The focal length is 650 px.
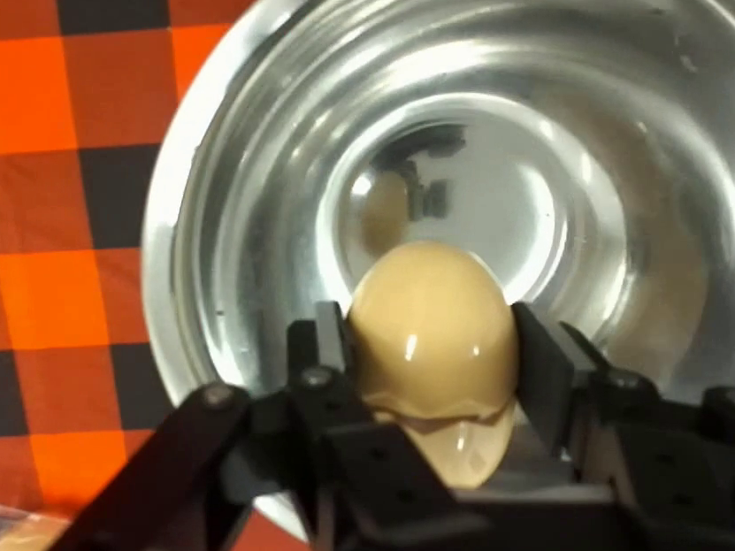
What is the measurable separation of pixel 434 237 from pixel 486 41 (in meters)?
0.07

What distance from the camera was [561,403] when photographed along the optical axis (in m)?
0.14

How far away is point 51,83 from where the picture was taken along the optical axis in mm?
230

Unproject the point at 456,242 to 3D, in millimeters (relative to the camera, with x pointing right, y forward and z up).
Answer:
(33, 247, 12)

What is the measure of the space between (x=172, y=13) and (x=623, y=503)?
0.21m

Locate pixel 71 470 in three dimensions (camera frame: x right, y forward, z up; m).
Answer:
(-0.131, 0.277, -0.086)

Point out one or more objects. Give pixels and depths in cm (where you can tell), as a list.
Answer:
- glossy tan egg (433,360): 15.2 cm
- shiny steel bowl (721,77)

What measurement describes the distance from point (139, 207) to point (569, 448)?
0.18 metres

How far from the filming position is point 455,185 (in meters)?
0.24

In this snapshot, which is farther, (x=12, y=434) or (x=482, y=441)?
(x=12, y=434)

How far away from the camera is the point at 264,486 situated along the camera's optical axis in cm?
11.7

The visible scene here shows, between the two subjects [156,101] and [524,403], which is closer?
[524,403]

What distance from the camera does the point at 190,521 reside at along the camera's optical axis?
9.3 centimetres

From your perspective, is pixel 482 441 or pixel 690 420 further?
pixel 482 441

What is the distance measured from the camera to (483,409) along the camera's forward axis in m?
0.16

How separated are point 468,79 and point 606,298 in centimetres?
9.4

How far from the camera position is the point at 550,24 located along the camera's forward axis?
0.21 meters

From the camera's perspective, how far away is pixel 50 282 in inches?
9.92
